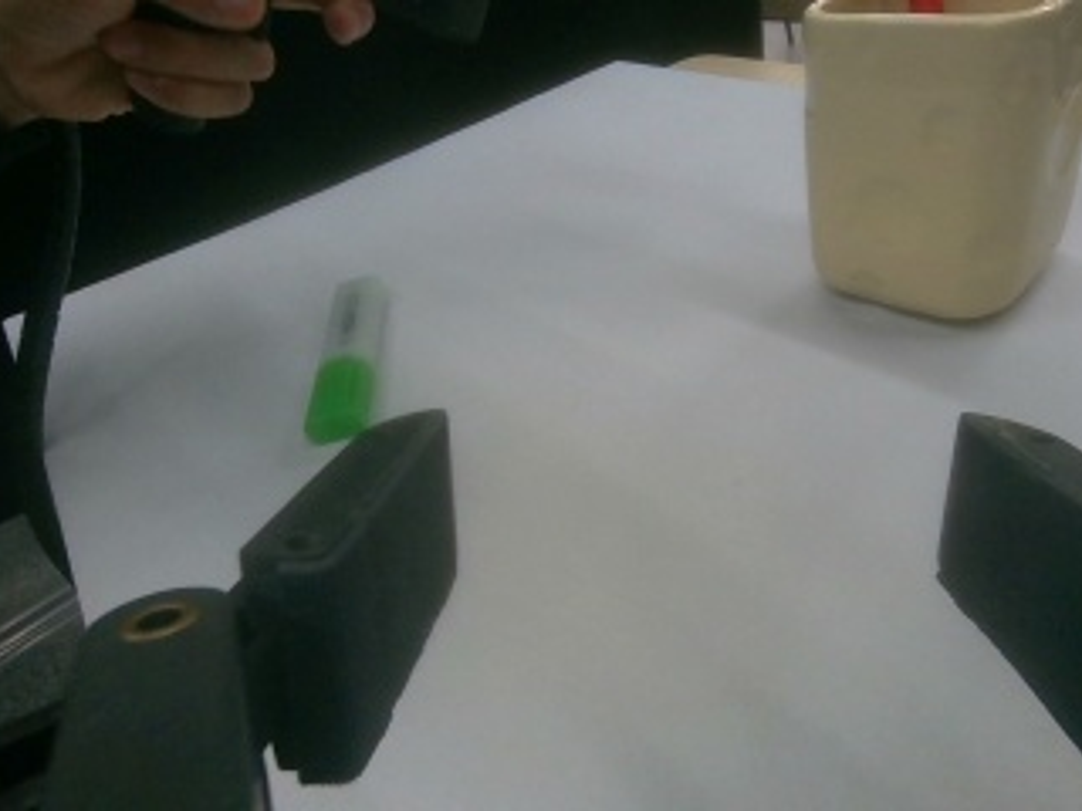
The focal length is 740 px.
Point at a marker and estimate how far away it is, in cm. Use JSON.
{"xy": [346, 383], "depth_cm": 30.7}
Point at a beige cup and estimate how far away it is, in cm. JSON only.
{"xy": [948, 92], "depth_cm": 22.9}
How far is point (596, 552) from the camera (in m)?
0.229
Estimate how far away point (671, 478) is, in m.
0.248
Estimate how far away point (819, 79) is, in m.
0.256
